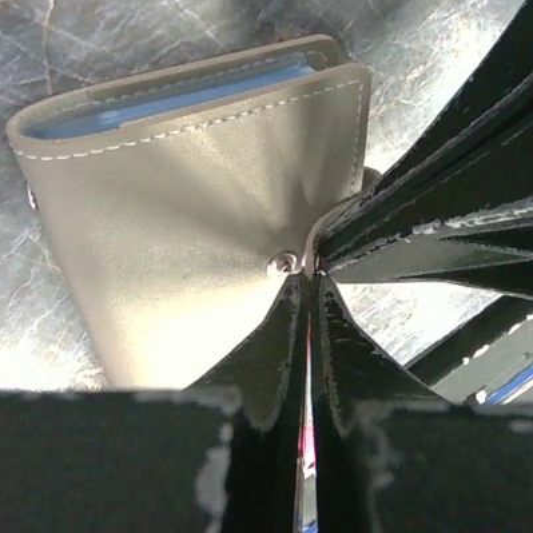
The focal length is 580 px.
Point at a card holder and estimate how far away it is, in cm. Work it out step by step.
Position in the image: (189, 162)
Opposite edges: (60, 264), (363, 145)
Size in the image = √((363 - 60)² + (264 - 145)²) = 326 px
Physical size ≈ 7.5 cm
Distance from the camera = focal length · physical size / size in the image = 580 · 7.5 / 326 = 13.3 cm
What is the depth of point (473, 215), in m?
0.10
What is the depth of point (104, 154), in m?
0.12
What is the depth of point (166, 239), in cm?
13.3
